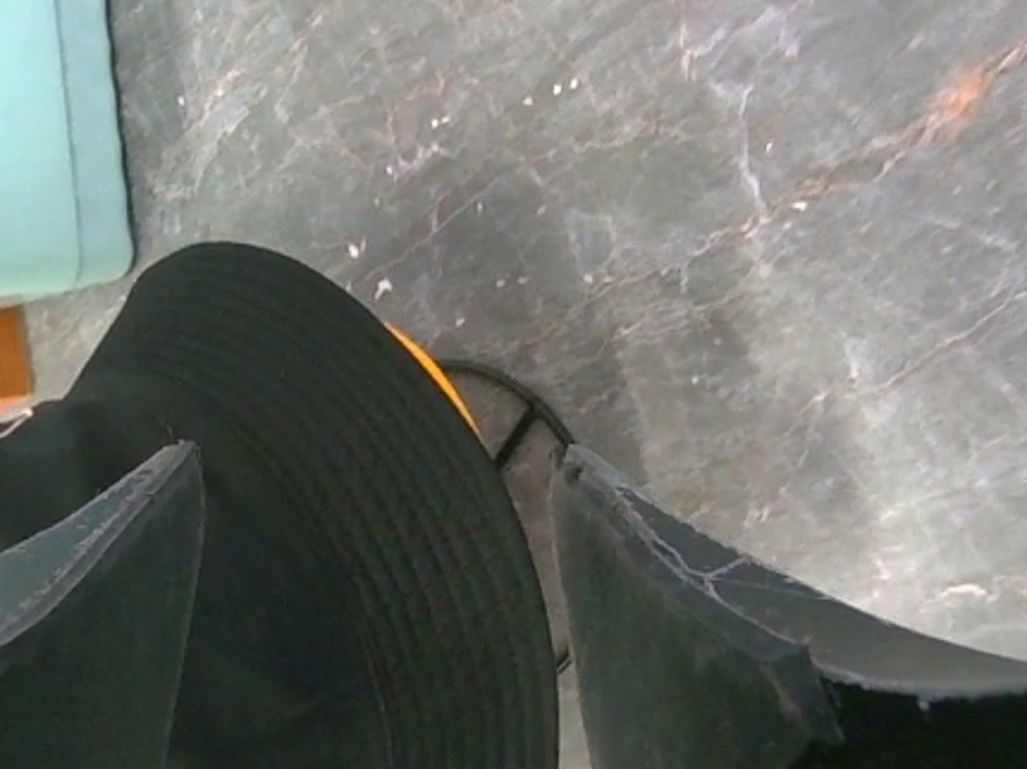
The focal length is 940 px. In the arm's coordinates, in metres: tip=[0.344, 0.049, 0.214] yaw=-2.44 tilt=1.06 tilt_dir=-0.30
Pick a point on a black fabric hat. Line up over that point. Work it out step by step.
Black fabric hat: at (366, 751)
Going straight down, the gripper lands at: (817, 395)
Gap right in the picture ≈ -0.066 m
Gap up in the picture ≈ -0.091 m
Picture right, in the arm's axes = (cos(yaw), sin(yaw)) = (cos(-2.44), sin(-2.44)) = (-0.764, -0.645)
Picture up, in the arm's axes = (-sin(yaw), cos(yaw)) = (0.645, -0.764)
Move = gap right × picture right + gap up × picture up = -0.066 × (-0.764, -0.645) + (-0.091) × (0.645, -0.764) = (-0.008, 0.112) m
Goal = tip + move = (0.344, 0.049) + (-0.008, 0.112) = (0.336, 0.161) m
Length of the move = √((-0.008)² + 0.112²) = 0.112 m
Lined up already (within 0.02 m)? 0.112 ≥ 0.02, so no
